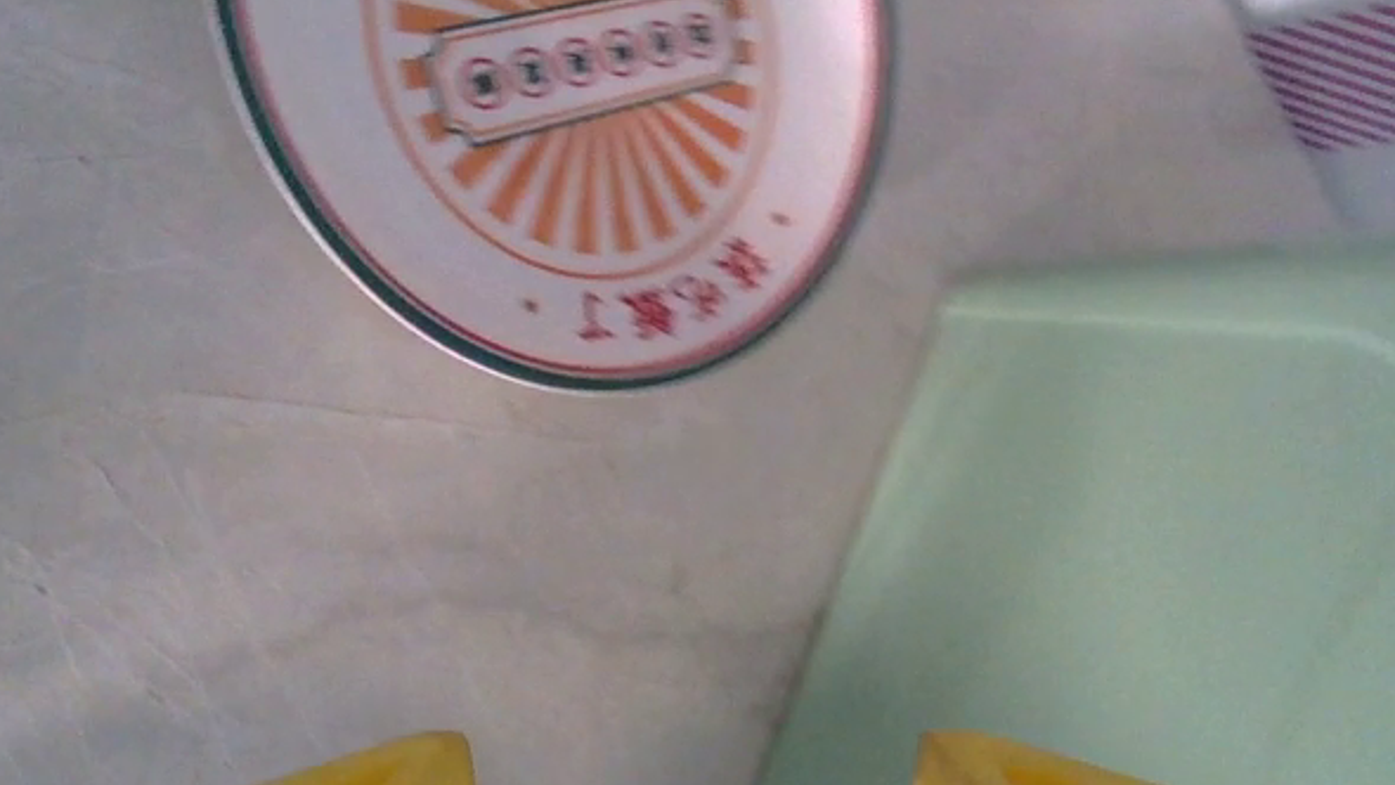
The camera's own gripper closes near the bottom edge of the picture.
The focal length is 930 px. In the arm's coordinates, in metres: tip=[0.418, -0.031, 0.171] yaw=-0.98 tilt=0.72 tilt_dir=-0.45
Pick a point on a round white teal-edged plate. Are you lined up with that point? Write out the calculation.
Round white teal-edged plate: pixel (561, 95)
Going straight down, the gripper lands at: (298, 529)
Offset right in the image: about 0.064 m
Offset up in the image: about 0.101 m
Image right, in the arm's axes = (cos(yaw), sin(yaw)) = (cos(-0.98), sin(-0.98)) = (0.557, -0.830)
Image up, in the arm's axes = (-sin(yaw), cos(yaw)) = (0.830, 0.557)
Move = offset right * image right + offset up * image up = 0.064 * (0.557, -0.830) + 0.101 * (0.830, 0.557) = (0.119, 0.003) m
New position = tip + move = (0.418, -0.031) + (0.119, 0.003) = (0.537, -0.028) m
Distance to move = sqrt(0.119^2 + 0.003^2) = 0.119 m
Lined up (within 0.02 m)? 0.119 >= 0.02, so no
